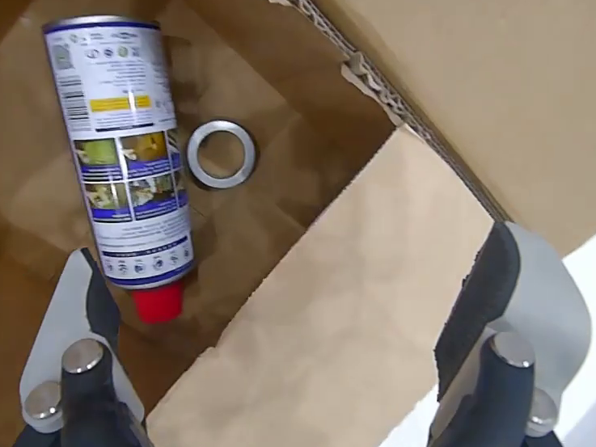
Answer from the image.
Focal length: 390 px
length of the spray can: 20.0cm.
the spray can grip opening: 6.2cm.
